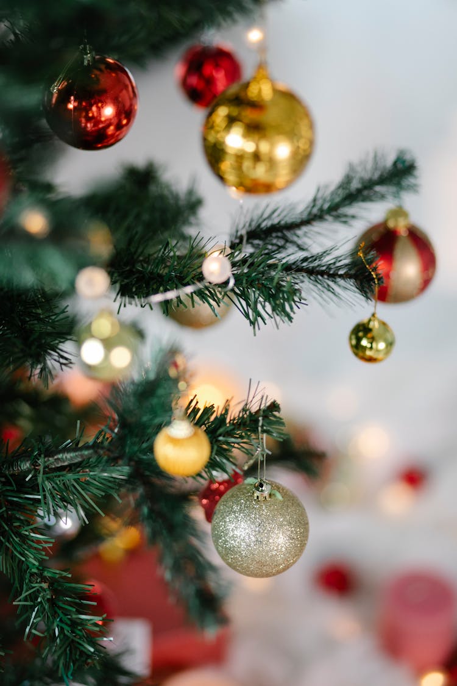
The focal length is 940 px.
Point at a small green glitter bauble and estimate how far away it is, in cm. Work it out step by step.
Pixel: (259, 530)
Edges: (211, 525), (307, 536)
Apparent size = sqrt((307 - 211)**2 + (536 - 525)**2) = 97 px
Physical size ~ 5.7 cm
Depth = focal length * physical size / apparent size = 940 * 5.7 / 97 = 55.2 cm
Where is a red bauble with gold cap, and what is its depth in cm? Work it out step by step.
Pixel: (92, 102)
Edges: (70, 144), (112, 60)
Apparent size = sqrt((112 - 70)**2 + (144 - 60)**2) = 94 px
Physical size ~ 5.9 cm
Depth = focal length * physical size / apparent size = 940 * 5.9 / 94 = 59.0 cm
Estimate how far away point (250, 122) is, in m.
0.633
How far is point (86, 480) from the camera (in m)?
0.529
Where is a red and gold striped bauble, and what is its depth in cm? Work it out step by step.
Pixel: (401, 257)
Edges: (390, 210), (411, 299)
Apparent size = sqrt((411 - 390)**2 + (299 - 210)**2) = 91 px
Physical size ~ 6.4 cm
Depth = focal length * physical size / apparent size = 940 * 6.4 / 91 = 66.1 cm
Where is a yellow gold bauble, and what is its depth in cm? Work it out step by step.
Pixel: (258, 135)
Edges: (256, 191), (262, 64)
Apparent size = sqrt((262 - 256)**2 + (191 - 64)**2) = 127 px
Physical size ~ 8.7 cm
Depth = focal length * physical size / apparent size = 940 * 8.7 / 127 = 64.4 cm
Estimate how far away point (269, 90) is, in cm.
64.1
